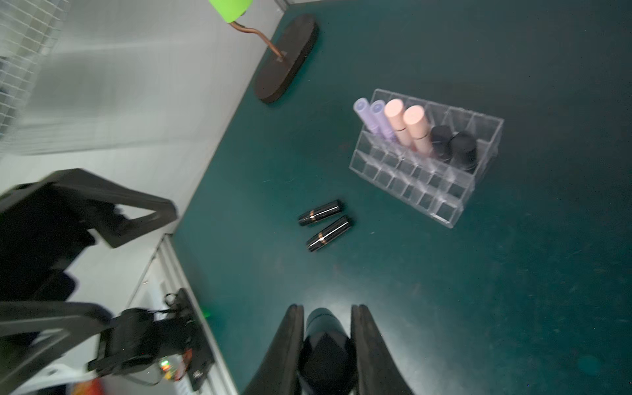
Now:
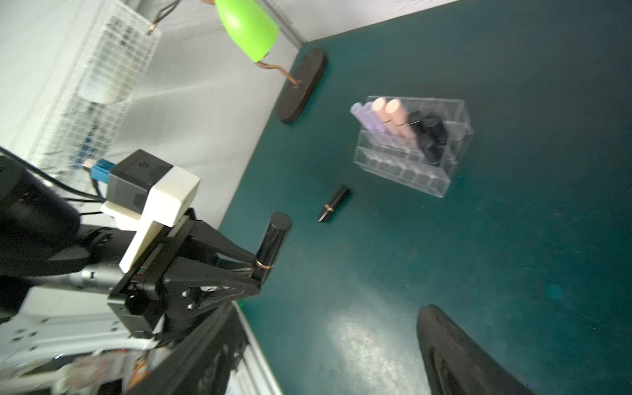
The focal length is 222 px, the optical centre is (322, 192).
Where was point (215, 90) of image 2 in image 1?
[175, 52]
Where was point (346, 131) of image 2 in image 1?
[341, 125]
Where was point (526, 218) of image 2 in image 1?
[559, 268]
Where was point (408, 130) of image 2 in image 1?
[425, 145]
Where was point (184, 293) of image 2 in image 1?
moved
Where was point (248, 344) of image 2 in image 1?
[214, 365]
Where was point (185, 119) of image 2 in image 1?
[134, 86]
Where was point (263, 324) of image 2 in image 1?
[233, 345]
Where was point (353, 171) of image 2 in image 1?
[346, 176]
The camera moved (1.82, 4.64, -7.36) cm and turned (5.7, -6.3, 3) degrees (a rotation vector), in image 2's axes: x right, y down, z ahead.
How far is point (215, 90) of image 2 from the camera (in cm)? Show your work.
Same point in image 1: (175, 52)
Lens distortion: small, but non-square pixels can throw off triangulation
Estimated depth ~ 64.4 cm
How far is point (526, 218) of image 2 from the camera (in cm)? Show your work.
Same point in image 1: (559, 268)
Lens distortion: small
With the camera's turn undone = (559, 268) rotated by (-5.7, 6.3, -3) degrees = (636, 291)
Disparity in x = 636 - 526 = 110 px
Pixels from centre = 636 - 322 = 314 px
Depth = (focal length * move right - pixels from centre * move ahead) / disparity = (222 * 1.82 - 314 * (-7.36)) / 110 = (404.04 - (-2311.04)) / 110 = 2715.08 / 110 = 24.7 cm
